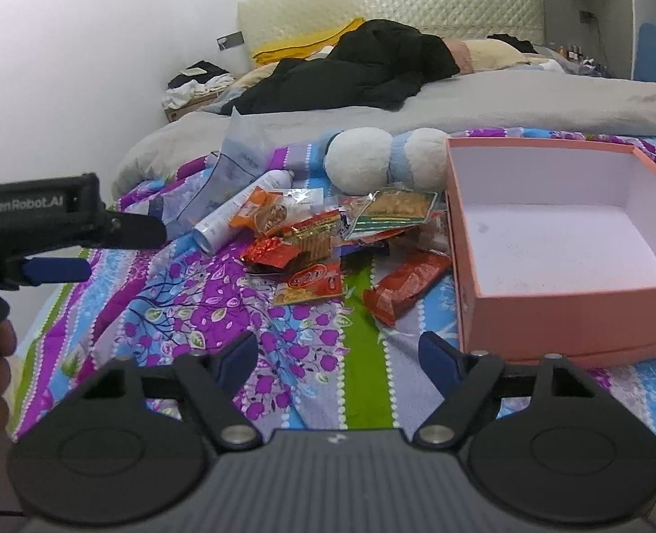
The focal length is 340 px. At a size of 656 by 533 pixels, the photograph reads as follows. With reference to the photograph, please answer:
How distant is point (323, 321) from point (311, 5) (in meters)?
1.904

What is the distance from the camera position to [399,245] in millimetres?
457

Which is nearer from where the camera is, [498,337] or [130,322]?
[498,337]

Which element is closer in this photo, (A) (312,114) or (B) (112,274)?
(B) (112,274)

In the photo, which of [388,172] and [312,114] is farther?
[312,114]

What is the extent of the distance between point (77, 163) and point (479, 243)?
147.2 cm

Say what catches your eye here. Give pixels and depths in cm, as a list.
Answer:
- red wrapper (406, 285): 39.4 cm
- red-and-yellow packet (311, 282): 42.6 cm
- open pink box (574, 312): 21.2 cm

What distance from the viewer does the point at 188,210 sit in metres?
0.538

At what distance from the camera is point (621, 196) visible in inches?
15.90

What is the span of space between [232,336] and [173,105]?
1773 mm

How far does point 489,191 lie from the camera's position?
18.89 inches

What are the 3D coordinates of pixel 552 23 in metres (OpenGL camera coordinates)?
(1.377, 1.492, -1.316)

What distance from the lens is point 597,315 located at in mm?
208

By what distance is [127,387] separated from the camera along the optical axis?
68mm

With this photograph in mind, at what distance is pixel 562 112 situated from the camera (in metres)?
0.589

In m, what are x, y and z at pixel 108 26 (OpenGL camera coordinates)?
(-1.114, 1.185, -1.089)

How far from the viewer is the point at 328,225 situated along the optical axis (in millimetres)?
484

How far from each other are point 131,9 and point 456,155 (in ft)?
6.393
